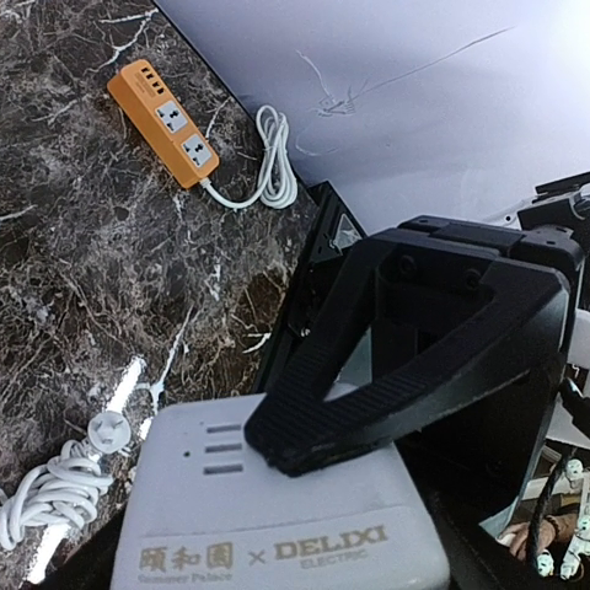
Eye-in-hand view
Which half of a non-mirrored copy of this photo contains the marble, left or right?
Left.

If someone accidentally deleted half the image and the marble vanished, which half went, right or left?
Left.

